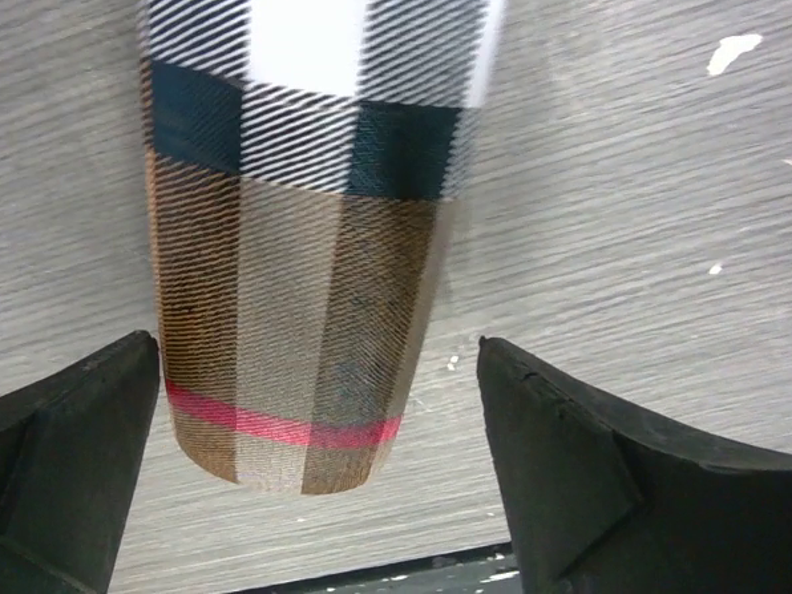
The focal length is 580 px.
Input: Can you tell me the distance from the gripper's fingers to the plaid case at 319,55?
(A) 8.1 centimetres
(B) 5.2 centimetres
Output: A
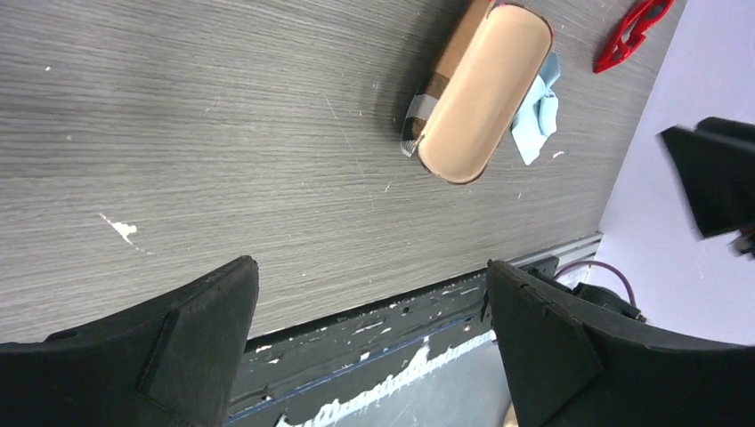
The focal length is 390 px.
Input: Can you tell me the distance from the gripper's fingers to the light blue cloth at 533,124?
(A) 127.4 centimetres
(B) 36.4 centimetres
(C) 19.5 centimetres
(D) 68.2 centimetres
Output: B
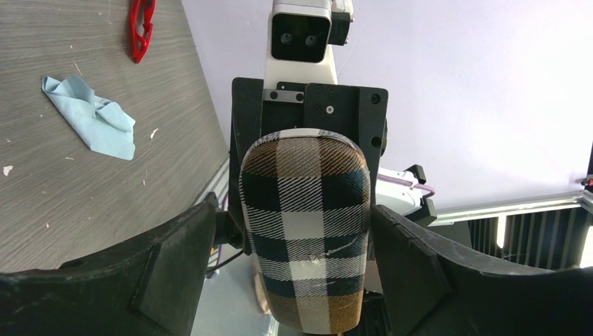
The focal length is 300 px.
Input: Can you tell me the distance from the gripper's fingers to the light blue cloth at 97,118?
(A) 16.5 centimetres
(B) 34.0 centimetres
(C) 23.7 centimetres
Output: B
